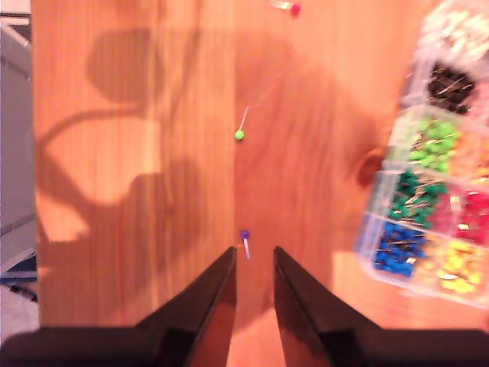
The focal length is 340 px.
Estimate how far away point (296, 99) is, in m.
0.159
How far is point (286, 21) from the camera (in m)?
0.157
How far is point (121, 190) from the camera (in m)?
0.154
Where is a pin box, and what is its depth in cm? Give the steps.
Position in the image: (423, 244)
Opposite edges: (422, 27), (422, 293)
Span in pixels = 293 - 27 = 266 px
Physical span ≈ 12.1 cm
Distance = focal length · physical span / span in pixels = 340 · 12.1 / 266 = 15.5 cm
